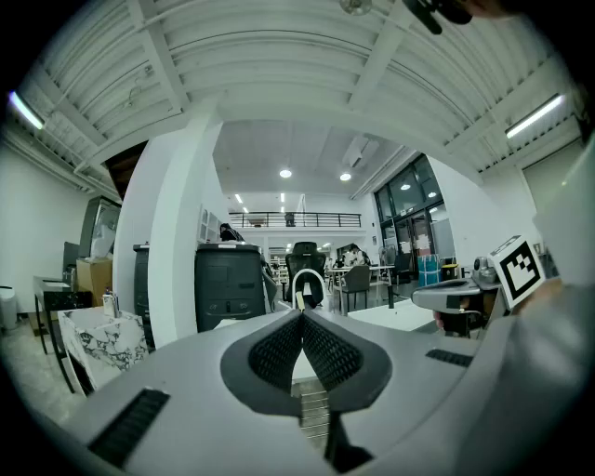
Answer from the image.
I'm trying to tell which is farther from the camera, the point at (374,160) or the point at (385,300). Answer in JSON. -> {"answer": "point at (374,160)"}
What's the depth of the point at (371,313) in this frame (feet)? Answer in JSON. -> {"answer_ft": 2.8}
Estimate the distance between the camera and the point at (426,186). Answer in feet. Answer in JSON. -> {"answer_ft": 12.8}
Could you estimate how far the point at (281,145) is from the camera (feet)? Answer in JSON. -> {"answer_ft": 16.1}
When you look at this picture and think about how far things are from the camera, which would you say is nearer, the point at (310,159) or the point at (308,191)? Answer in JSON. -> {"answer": "point at (310,159)"}
